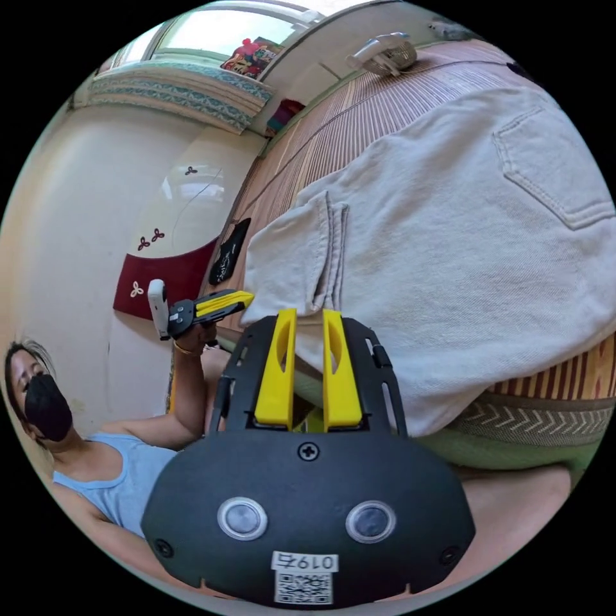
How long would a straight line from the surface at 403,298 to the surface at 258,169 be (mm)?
2103 millimetres
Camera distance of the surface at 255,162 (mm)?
1647 millimetres
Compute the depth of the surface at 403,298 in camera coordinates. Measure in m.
0.204 metres
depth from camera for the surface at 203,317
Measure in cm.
43.4 centimetres
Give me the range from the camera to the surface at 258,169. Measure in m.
1.522 metres
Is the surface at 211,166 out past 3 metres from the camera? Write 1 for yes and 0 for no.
0
